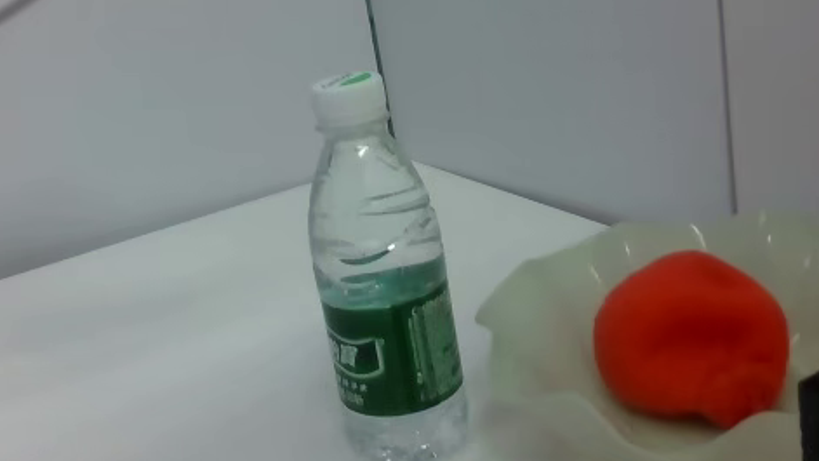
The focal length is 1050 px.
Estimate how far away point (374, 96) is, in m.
0.45
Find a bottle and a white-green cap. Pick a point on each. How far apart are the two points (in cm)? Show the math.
Bottle: at (376, 240), depth ~ 45.2 cm
White-green cap: at (348, 98), depth ~ 44.4 cm
Offset across the image ~ 6.2 cm
Depth offset = 45.2 - 44.4 = 0.8 cm
Distance = sqrt(offset across the image**2 + depth offset**2) = sqrt(6.2**2 + 0.8**2) = 6.3 cm
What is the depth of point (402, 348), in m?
0.46
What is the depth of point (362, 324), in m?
0.46
